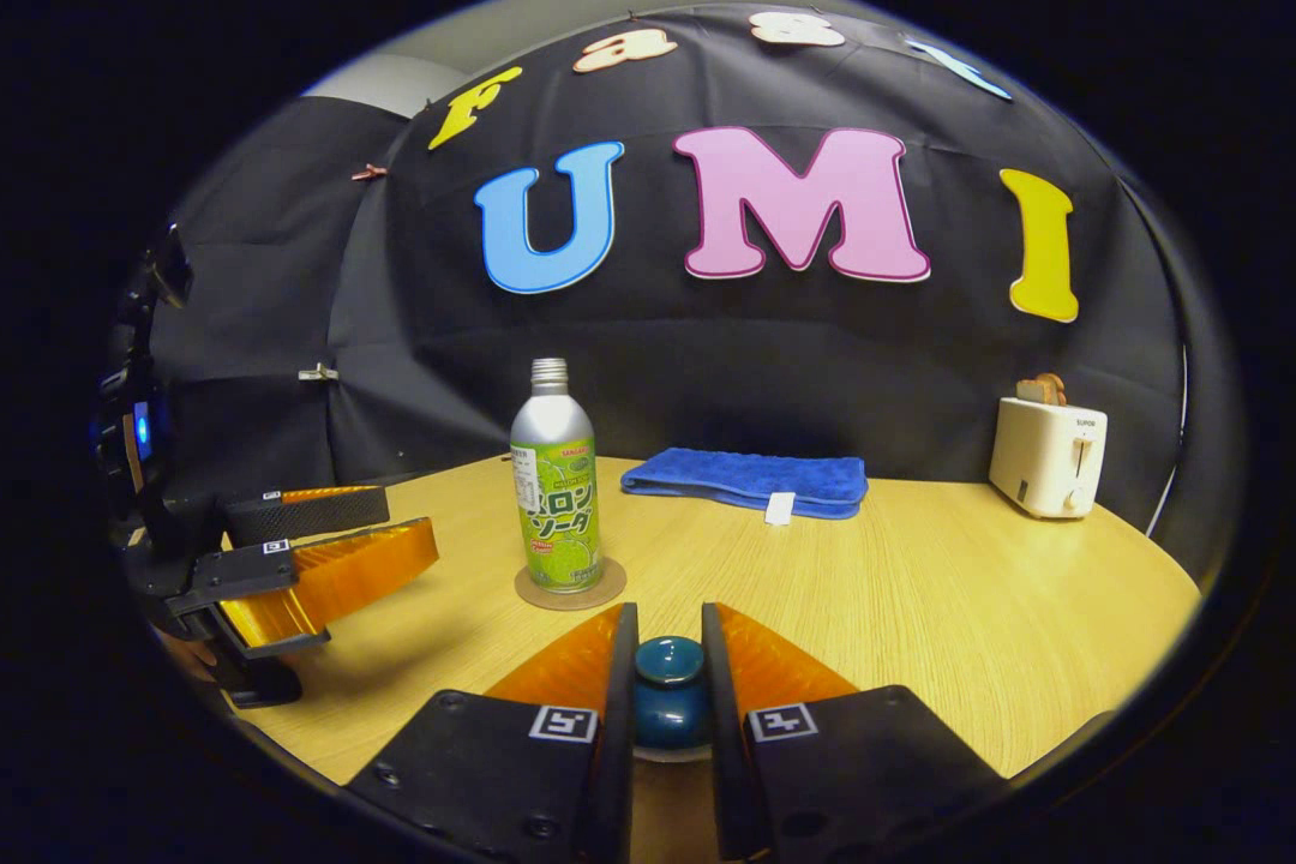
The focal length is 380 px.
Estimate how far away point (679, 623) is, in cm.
25.3
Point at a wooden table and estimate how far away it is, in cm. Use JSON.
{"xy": [953, 600], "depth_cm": 23.2}
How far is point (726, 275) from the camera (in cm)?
55.4
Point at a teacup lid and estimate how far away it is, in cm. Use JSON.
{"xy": [670, 702], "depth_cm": 8.6}
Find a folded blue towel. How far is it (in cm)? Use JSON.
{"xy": [749, 478], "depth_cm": 58.7}
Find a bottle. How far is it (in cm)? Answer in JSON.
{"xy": [555, 480], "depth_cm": 27.5}
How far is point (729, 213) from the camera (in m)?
0.51
